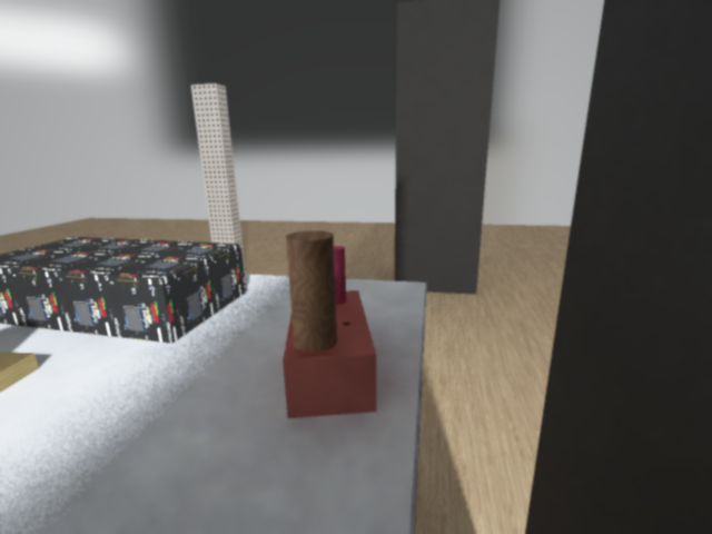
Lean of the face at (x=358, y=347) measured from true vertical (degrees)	90°
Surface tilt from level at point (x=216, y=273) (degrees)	90°
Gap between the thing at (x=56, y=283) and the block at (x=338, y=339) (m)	0.101 m
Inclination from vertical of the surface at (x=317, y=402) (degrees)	0°
